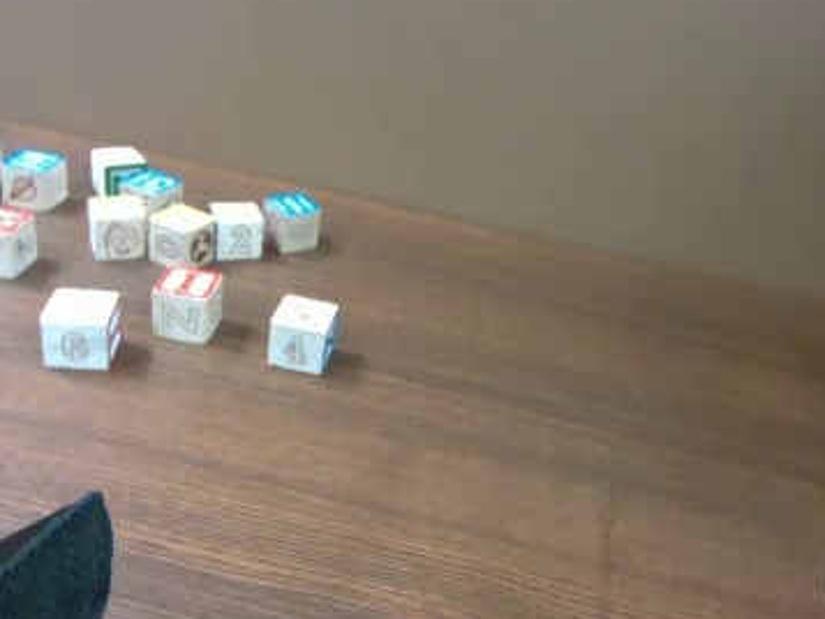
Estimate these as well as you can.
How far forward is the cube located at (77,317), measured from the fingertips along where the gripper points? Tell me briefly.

Approx. 24.7 cm.

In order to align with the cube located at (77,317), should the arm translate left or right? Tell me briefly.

Going by the photo, left.

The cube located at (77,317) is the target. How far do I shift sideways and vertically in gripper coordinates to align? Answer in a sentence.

Shift 19.5 cm left and 10.2 cm down.

